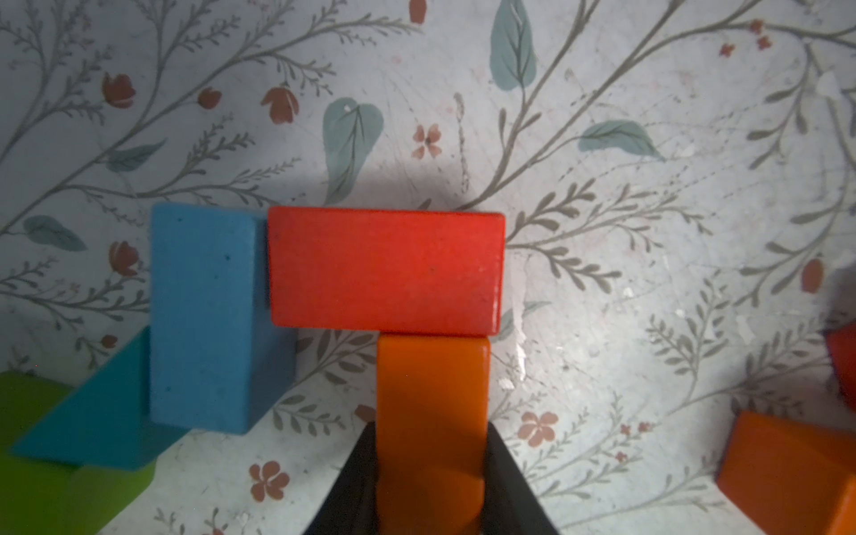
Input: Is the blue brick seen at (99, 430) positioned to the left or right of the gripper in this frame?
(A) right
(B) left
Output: (B) left
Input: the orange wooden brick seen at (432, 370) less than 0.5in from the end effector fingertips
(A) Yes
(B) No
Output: (B) No
